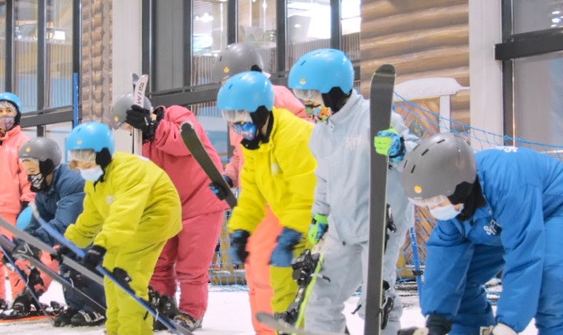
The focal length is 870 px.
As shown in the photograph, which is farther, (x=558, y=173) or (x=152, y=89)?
(x=152, y=89)

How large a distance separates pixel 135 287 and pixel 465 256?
79.4 inches

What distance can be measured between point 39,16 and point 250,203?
34.1 feet

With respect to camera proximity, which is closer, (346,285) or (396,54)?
(346,285)

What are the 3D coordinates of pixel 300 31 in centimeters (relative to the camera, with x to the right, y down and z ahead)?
(22, -159, 1027)

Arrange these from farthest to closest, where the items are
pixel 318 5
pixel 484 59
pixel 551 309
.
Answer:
pixel 318 5 > pixel 484 59 > pixel 551 309

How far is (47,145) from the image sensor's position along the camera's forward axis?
5850mm

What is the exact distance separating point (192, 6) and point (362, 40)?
11.2 feet

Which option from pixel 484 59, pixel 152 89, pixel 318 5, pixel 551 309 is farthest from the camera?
pixel 152 89

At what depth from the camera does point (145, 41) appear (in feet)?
39.2

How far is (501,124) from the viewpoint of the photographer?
324 inches

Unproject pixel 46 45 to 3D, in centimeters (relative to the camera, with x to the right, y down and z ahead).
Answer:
(-371, -193, 1360)

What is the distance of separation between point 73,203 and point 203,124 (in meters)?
5.51

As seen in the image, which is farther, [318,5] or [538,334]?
[318,5]

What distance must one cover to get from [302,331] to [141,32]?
31.5 ft

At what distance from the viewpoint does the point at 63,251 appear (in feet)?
15.8

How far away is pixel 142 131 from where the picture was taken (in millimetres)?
5832

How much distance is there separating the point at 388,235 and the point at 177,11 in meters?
8.72

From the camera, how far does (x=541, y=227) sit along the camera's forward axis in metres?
3.11

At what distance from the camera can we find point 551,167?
11.1ft

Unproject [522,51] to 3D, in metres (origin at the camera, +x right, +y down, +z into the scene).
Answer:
(2.17, -1.05, 8.17)

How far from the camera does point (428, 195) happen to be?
312 cm

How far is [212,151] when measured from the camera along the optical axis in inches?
213
